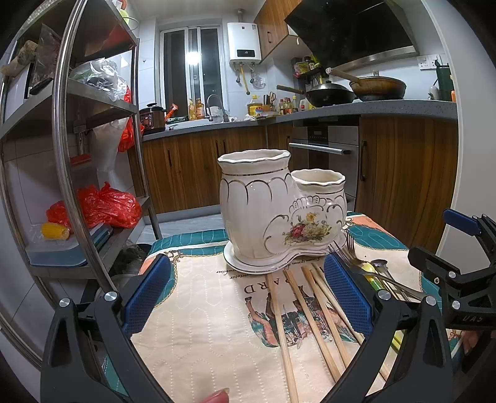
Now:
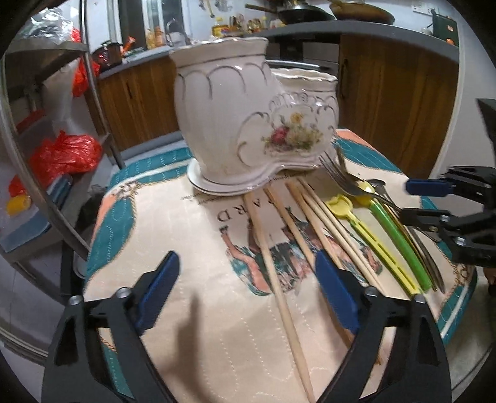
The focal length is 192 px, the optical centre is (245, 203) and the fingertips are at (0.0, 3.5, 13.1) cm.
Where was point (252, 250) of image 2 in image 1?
[268, 315]
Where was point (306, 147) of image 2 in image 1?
[318, 238]
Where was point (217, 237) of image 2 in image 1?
[242, 304]
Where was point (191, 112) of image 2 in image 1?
[232, 210]
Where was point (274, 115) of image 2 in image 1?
[292, 216]
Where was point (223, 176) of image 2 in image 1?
[251, 259]
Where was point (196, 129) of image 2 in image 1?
[235, 223]
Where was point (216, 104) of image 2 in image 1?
[250, 207]
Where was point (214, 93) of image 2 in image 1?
[249, 199]
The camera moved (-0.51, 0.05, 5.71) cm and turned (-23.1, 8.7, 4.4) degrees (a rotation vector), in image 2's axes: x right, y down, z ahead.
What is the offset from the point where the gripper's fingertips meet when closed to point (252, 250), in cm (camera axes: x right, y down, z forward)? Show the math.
In image 1: (268, 315)
Lens distortion: too large to triangulate
Depth ≈ 15.5 cm
Right of the camera = (x - centre x) · depth / focal length = (252 - 245) · 15.5 / 192 = 0.6 cm
Down from the camera = (y - centre y) · depth / focal length = (250 - 203) · 15.5 / 192 = 3.8 cm
Offset = (right, down, depth) - fingertips = (0.6, 3.8, 15.5) - (0.0, 3.5, 13.1) = (0.6, 0.3, 2.4) cm
Is that point where the fingertips would close? no
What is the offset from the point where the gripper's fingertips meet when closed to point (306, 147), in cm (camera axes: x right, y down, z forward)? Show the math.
In image 1: (318, 238)
Lens distortion: too large to triangulate
Depth ≈ 18.5 cm
Right of the camera ≈ 6.2 cm
Down from the camera ≈ -5.8 cm
Offset = (right, down, depth) - fingertips = (6.2, -5.8, 18.5) - (0.0, 3.5, 13.1) = (6.2, -9.3, 5.4) cm
Is that point where the fingertips would close? no
